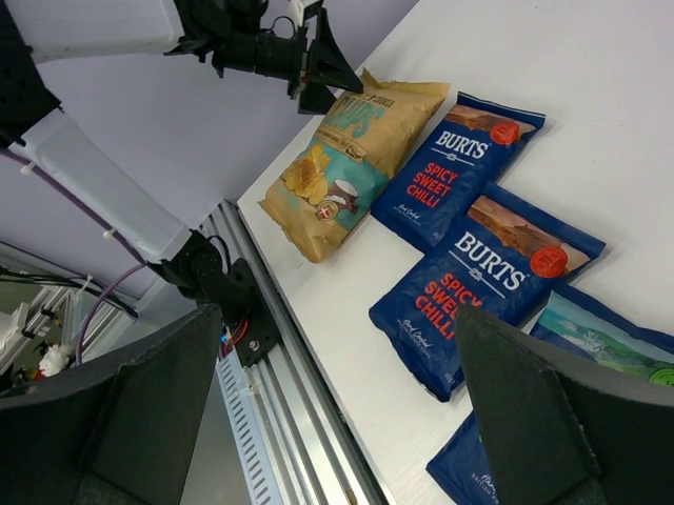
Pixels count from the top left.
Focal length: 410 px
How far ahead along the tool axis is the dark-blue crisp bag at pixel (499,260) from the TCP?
158 millimetres.
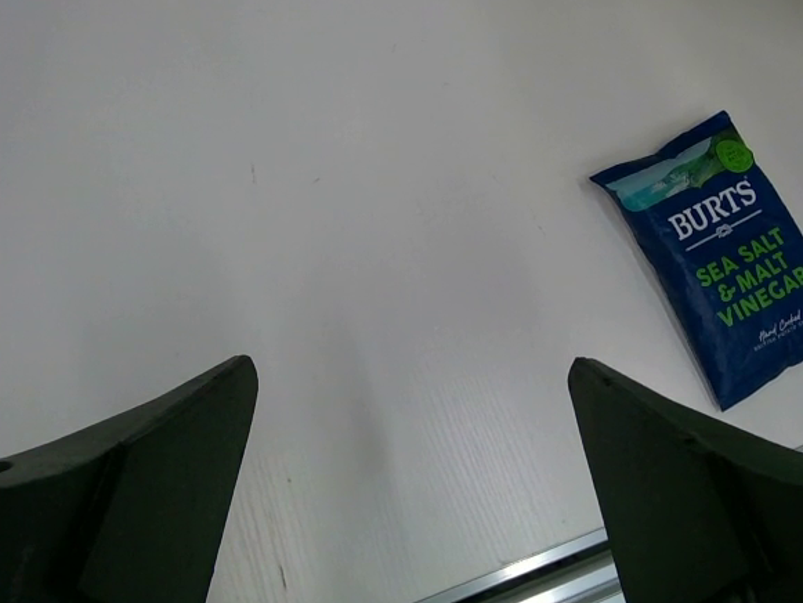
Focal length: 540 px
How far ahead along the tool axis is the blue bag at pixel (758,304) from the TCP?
167 millimetres.
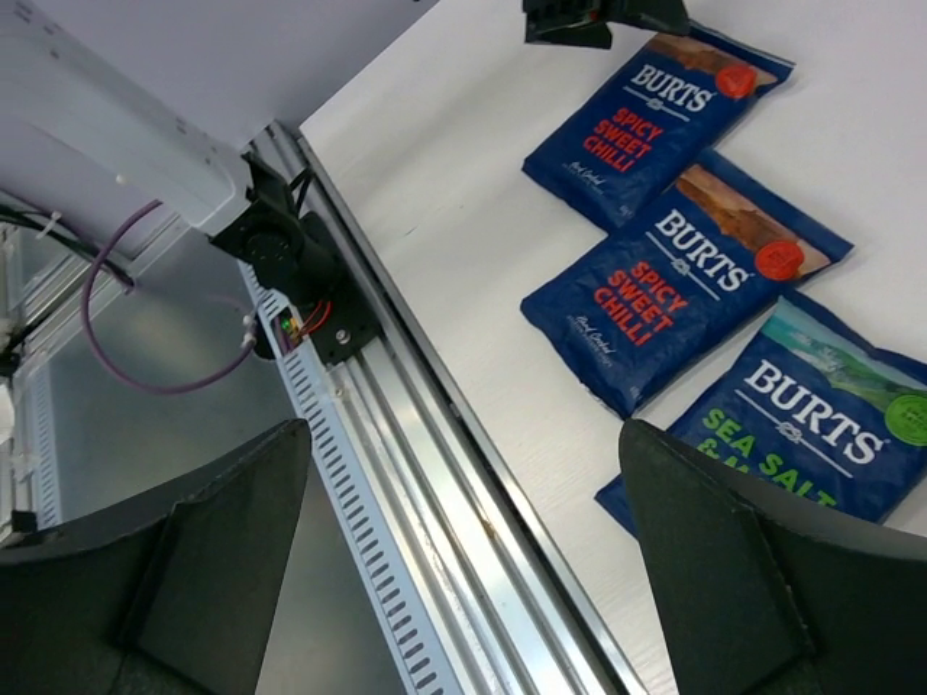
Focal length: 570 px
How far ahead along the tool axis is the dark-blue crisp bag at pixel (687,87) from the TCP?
381 millimetres.
